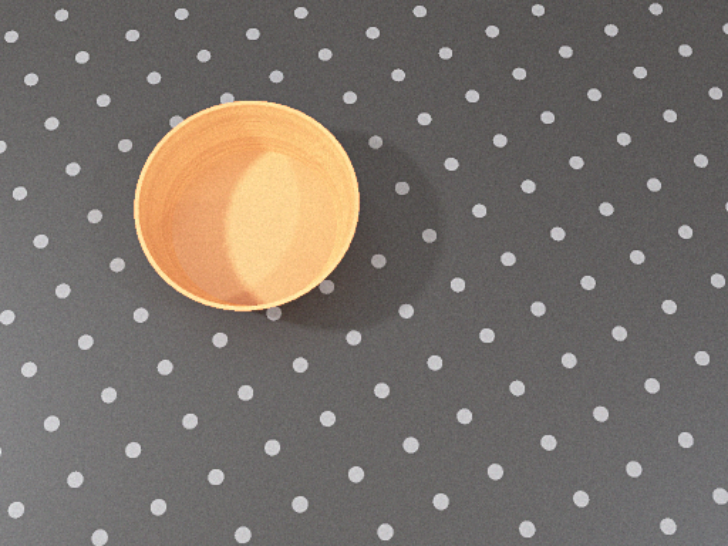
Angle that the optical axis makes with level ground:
73°
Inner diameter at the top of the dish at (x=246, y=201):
0.082 metres
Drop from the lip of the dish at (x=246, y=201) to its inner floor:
0.027 metres
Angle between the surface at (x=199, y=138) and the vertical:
15°
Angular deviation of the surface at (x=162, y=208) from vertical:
16°
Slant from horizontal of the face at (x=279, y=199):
0°
